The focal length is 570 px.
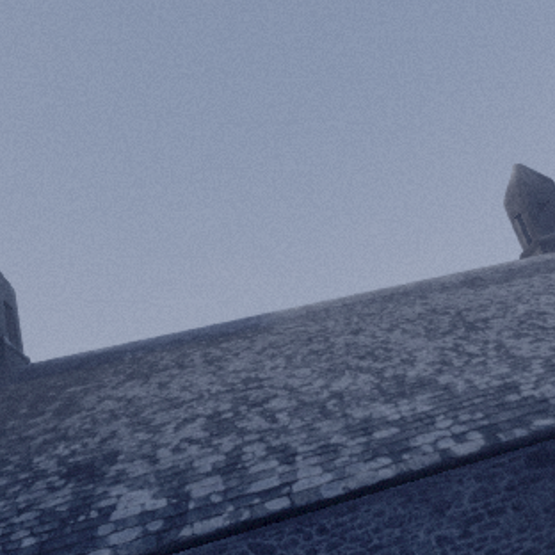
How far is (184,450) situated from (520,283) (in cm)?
1222

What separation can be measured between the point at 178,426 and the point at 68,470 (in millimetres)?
2343

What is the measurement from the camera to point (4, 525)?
34.4 ft

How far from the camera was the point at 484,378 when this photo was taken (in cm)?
1247

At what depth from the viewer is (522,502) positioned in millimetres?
9818

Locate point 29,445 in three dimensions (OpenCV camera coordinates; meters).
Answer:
(-5.44, 3.84, 12.97)

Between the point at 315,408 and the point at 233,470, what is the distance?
2.49 meters

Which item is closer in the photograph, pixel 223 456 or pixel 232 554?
pixel 232 554

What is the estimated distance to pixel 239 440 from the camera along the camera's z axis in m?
11.8

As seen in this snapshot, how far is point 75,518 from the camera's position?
10.3 m

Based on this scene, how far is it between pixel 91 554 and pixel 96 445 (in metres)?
3.38

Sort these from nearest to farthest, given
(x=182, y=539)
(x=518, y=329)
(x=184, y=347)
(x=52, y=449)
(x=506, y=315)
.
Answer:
(x=182, y=539)
(x=52, y=449)
(x=518, y=329)
(x=506, y=315)
(x=184, y=347)

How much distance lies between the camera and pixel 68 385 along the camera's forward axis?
51.0ft

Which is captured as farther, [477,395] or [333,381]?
[333,381]

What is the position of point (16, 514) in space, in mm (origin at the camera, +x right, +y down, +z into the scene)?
(-4783, 4485, 10701)

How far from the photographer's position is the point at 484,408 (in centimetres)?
1135

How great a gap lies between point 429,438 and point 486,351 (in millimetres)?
3907

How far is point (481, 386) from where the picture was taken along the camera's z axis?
478 inches

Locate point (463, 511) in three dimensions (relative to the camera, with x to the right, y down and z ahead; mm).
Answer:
(3429, 4353, 9725)

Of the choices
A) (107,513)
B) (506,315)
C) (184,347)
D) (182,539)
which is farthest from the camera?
(184,347)

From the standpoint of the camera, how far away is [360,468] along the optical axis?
401 inches

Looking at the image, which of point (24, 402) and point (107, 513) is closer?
point (107, 513)

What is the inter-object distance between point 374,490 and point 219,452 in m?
3.40
